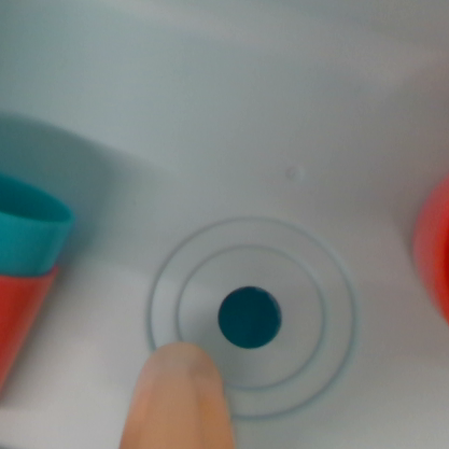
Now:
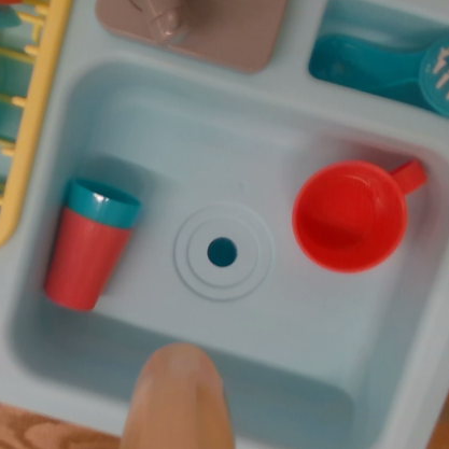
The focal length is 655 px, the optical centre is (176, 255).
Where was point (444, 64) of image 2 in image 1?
out of view
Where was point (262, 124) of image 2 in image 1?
[341, 40]
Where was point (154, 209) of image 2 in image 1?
[106, 228]
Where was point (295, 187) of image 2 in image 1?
[409, 182]
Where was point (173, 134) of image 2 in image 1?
[146, 65]
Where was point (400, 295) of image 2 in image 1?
out of view
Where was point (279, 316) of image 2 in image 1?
out of view
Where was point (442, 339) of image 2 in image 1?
out of view
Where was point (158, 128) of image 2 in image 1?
[114, 53]
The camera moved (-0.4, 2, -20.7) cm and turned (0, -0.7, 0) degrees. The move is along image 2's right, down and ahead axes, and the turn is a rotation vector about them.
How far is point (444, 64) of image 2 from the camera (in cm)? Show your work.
Match in image 1: out of view, so can't triangulate
Estimated depth ≈ 30.6 cm
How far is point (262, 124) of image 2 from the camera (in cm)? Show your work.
Match in image 1: (341, 40)
Lens distortion: small
Without the rotation = (341, 40) rotated by (0, 0.7, 0) degrees = (350, 39)
Shift in x = 350 - 262 = 88 px
Pixels from centre = 350 - 176 = 174 px
Depth = (focal length * move right - pixels from centre * move ahead) / shift = (655 * (-0.4) - 174 * (-20.7)) / 88 = (-262 - (-3601.8)) / 88 = 3339.8 / 88 = 38.0 cm
